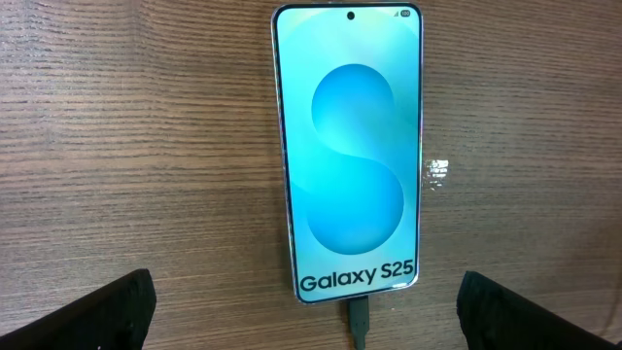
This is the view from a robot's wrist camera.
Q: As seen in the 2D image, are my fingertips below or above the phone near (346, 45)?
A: below
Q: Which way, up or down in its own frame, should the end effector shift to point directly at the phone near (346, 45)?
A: up
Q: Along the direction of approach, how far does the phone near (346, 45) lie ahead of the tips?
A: 8.2 centimetres
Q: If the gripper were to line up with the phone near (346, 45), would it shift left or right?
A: right
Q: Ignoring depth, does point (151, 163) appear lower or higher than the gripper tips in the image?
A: higher
